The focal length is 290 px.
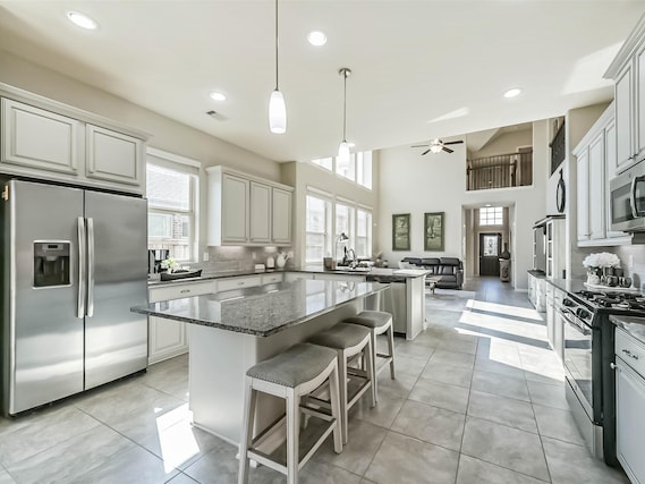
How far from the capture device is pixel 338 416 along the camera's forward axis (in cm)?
178

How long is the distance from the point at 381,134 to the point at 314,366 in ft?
11.7

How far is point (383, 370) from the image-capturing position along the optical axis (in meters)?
2.98

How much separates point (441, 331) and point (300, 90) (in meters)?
3.66

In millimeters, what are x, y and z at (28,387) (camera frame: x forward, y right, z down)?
(2262, -2133, 1060)

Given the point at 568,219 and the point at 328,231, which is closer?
the point at 568,219

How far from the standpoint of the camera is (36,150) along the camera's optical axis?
2.39 metres

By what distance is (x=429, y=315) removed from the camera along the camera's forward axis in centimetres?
521

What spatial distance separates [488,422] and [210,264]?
3767 millimetres

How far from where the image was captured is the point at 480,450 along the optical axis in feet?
5.80

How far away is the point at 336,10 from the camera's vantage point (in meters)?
1.97

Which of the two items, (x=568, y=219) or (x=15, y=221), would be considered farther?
(x=568, y=219)

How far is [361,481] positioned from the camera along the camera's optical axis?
1.56m

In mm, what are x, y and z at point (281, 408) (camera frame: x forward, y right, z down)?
(1964, -263, 1102)

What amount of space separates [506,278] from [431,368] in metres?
9.33

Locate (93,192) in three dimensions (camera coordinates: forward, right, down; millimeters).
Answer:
(2590, -1923, -420)

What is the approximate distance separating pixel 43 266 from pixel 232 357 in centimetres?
170

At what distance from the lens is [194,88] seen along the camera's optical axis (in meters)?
3.06

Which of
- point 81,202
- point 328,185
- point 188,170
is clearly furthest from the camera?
point 328,185

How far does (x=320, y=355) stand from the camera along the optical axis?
1707mm

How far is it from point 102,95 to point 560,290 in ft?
16.2

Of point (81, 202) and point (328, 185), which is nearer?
point (81, 202)

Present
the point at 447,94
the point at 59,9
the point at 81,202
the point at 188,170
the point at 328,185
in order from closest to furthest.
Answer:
1. the point at 59,9
2. the point at 81,202
3. the point at 447,94
4. the point at 188,170
5. the point at 328,185
